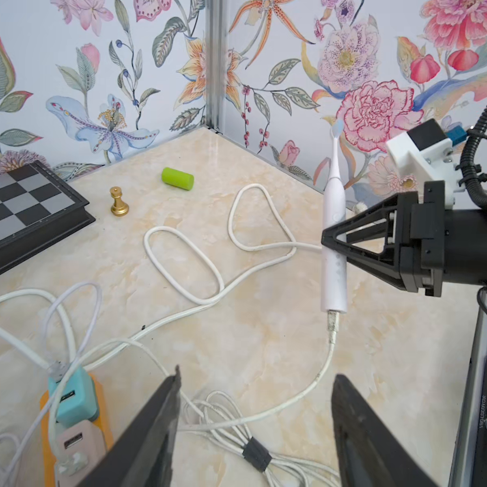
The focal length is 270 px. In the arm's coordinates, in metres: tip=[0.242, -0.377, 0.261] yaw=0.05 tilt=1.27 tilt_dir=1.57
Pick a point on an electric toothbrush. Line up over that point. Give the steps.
Electric toothbrush: pixel (335, 274)
Spot straight below the gripper: (221, 485)
Error right in the image ≈ 0.087 m
Error up in the image ≈ 0.128 m
Image right, in the arm's axes = (cos(yaw), sin(yaw)) = (cos(0.05), sin(0.05)) = (0.999, 0.050)
Image up, in the arm's axes = (-sin(yaw), cos(yaw)) = (-0.050, 0.999)
Move = error right * image right + error up * image up = 0.087 * (0.999, 0.050) + 0.128 * (-0.050, 0.999) = (0.081, 0.132) m
Goal = tip + move = (0.242, -0.377) + (0.081, 0.132) = (0.323, -0.245) m
Length of the move = sqrt(0.081^2 + 0.132^2) = 0.155 m
Lined up before the move (within 0.02 m)? 0.155 >= 0.02, so no
